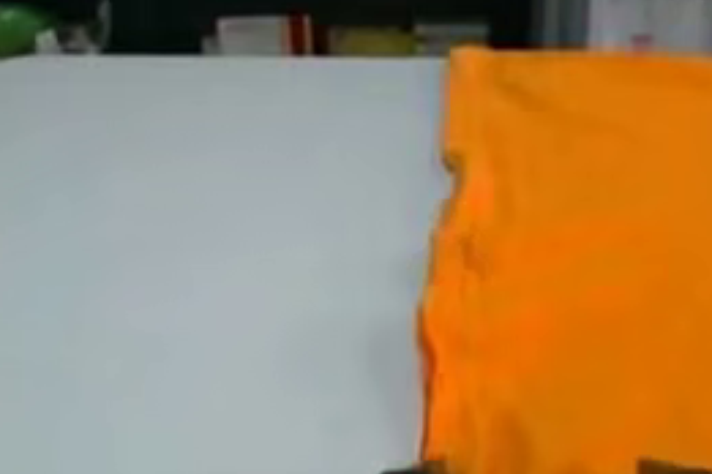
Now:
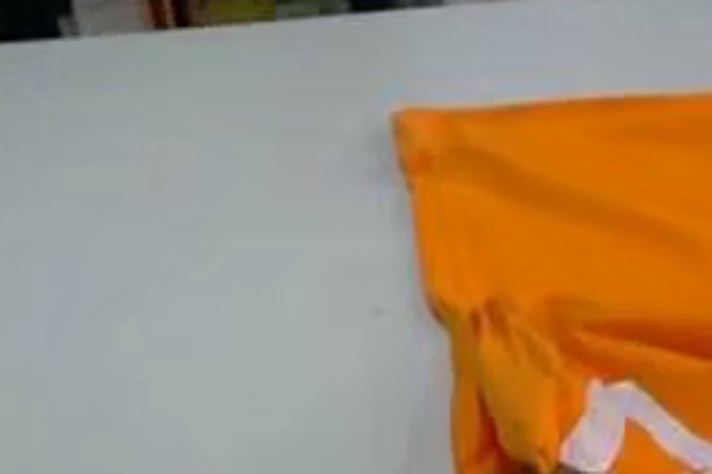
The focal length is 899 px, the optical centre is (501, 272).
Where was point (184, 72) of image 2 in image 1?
[300, 104]
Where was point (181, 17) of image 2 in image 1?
[319, 47]
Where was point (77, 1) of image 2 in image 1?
[222, 22]
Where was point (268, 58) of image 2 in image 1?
[395, 97]
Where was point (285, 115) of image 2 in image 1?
[404, 166]
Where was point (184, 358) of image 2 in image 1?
out of view
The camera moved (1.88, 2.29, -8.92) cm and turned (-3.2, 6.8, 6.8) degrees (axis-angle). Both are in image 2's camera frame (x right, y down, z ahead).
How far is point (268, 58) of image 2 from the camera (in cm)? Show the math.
In image 1: (395, 97)
Lens distortion: small
Corrected for the turn = (395, 97) rotated by (3.2, -6.8, -6.8) degrees = (259, 60)
Parallax in x = 259 − 268 = -9 px, too small to triangulate
Estimated depth ≈ 60.2 cm
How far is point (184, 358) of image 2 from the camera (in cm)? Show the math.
In image 1: out of view, so can't triangulate
Estimated depth ≈ 31.7 cm
